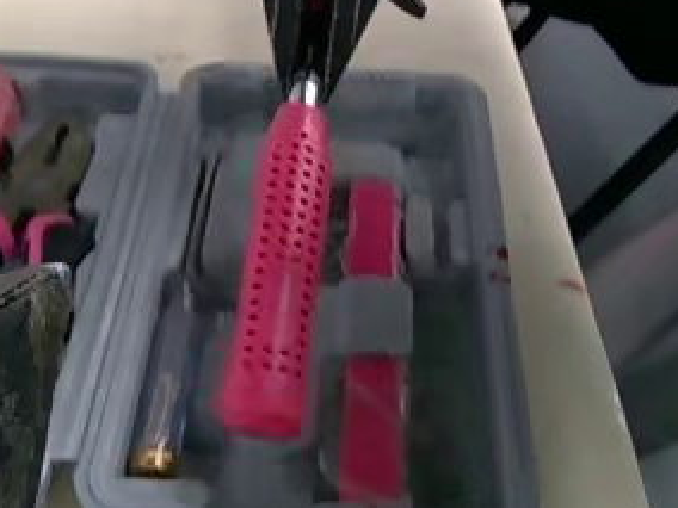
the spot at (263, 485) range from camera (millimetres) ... 250
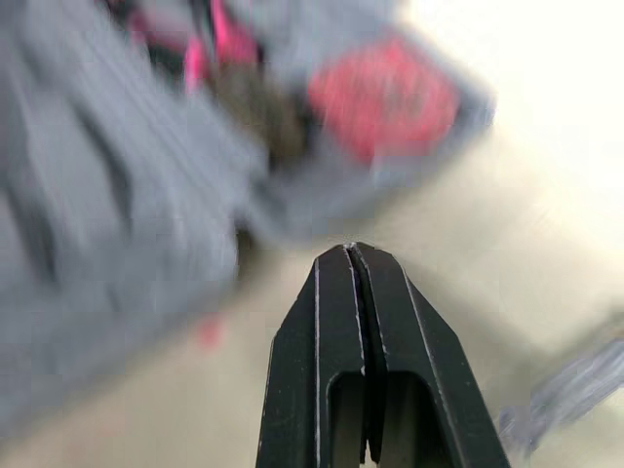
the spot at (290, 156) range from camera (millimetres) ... 138
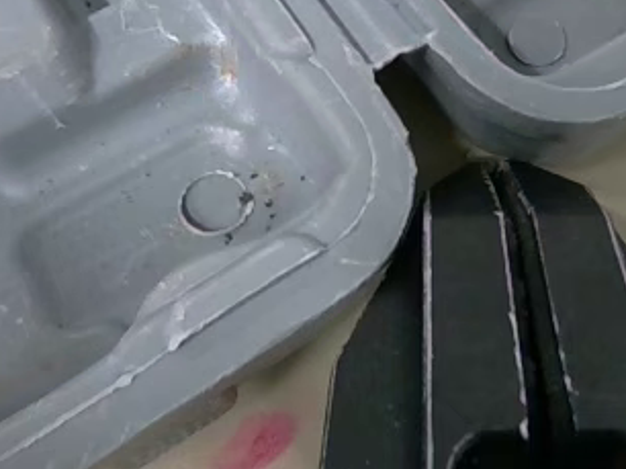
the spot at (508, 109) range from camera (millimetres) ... 81
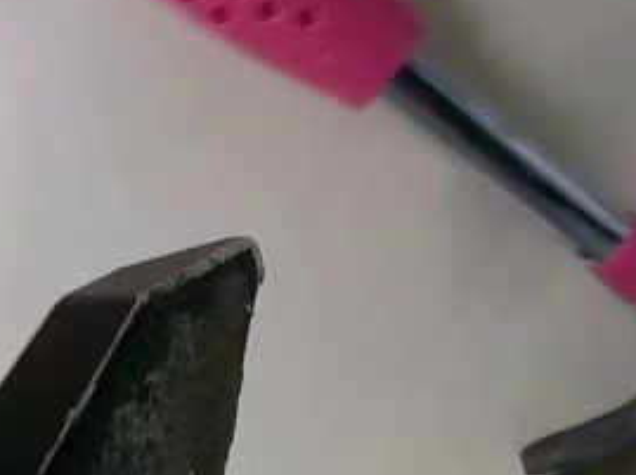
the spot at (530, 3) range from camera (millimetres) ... 125
